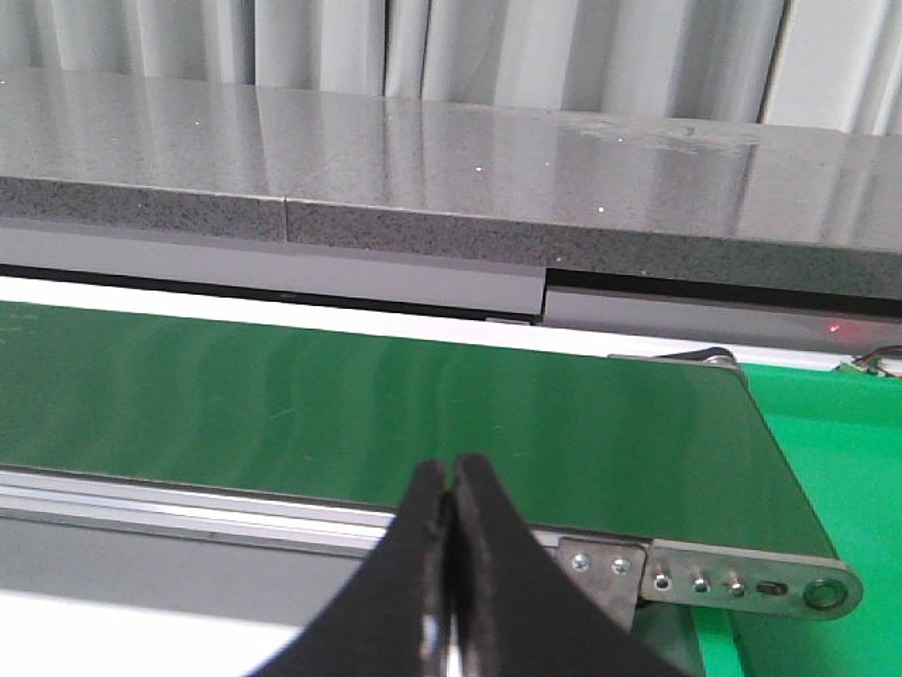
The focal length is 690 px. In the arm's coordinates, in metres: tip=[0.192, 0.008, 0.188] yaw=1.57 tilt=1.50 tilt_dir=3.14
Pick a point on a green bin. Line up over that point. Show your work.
Green bin: pixel (847, 437)
Spot straight below the gripper: below the picture
Gap right in the picture ≈ 0.268 m
Gap up in the picture ≈ 0.302 m
Picture right, in the arm's axes = (cos(yaw), sin(yaw)) = (cos(1.57), sin(1.57)) = (0.001, 1.000)
Picture up, in the arm's axes = (-sin(yaw), cos(yaw)) = (-1.000, 0.001)
Move = gap right · picture right + gap up · picture up = 0.268 · (0.001, 1.000) + 0.302 · (-1.000, 0.001) = (-0.302, 0.268) m
Goal = tip + move = (0.192, 0.008) + (-0.302, 0.268) = (-0.110, 0.276) m
Distance to move = √((-0.302)² + 0.268²) = 0.404 m
Lined up before the move (within 0.02 m)? 0.404 ≥ 0.02, so no
